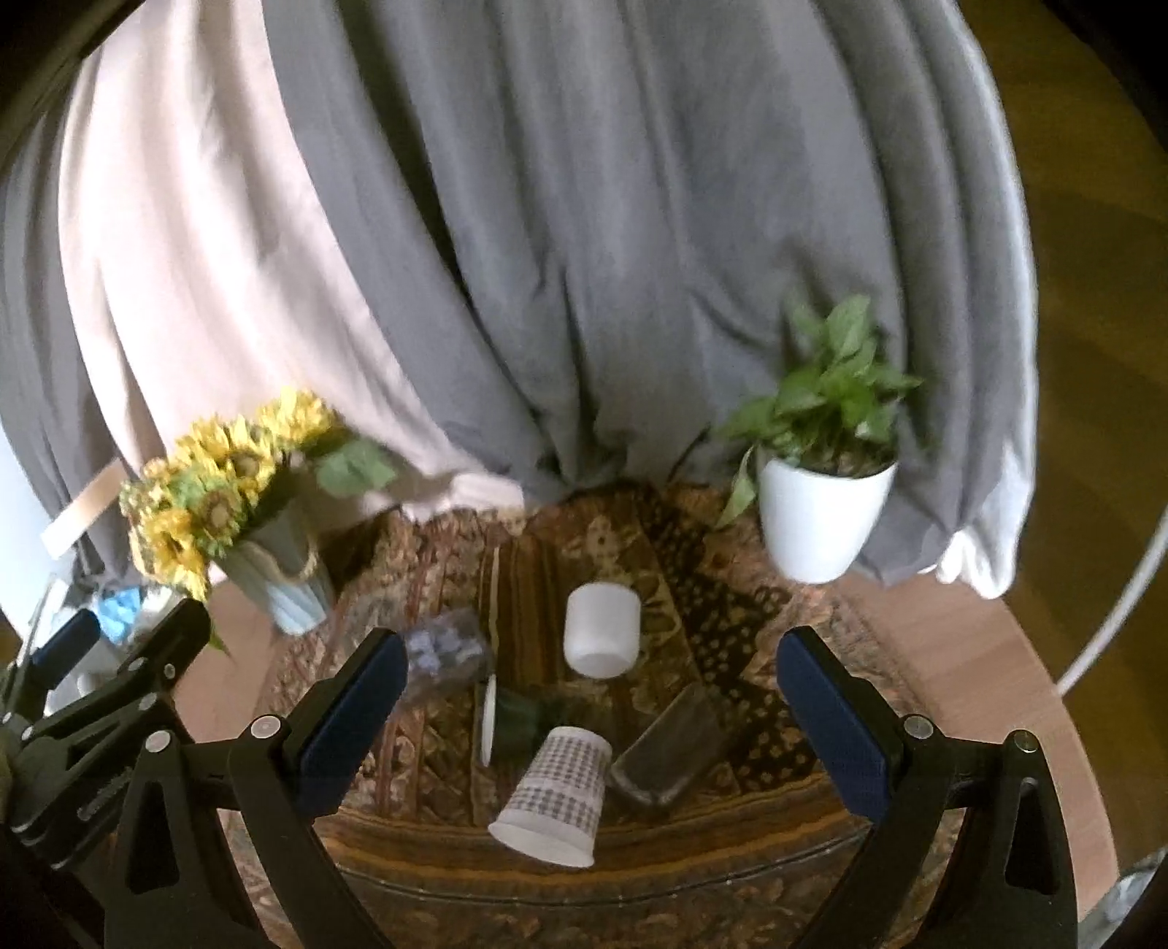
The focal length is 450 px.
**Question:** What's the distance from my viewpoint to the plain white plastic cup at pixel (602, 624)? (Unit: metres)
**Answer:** Around 0.366 metres.

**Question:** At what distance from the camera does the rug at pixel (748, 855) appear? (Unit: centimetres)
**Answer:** Estimated at 23.1 centimetres.

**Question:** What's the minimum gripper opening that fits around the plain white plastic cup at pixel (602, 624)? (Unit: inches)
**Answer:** Best guess: 2.5 inches.

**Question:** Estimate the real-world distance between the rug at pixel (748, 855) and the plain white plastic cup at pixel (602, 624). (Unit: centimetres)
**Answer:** About 22.5 centimetres apart.

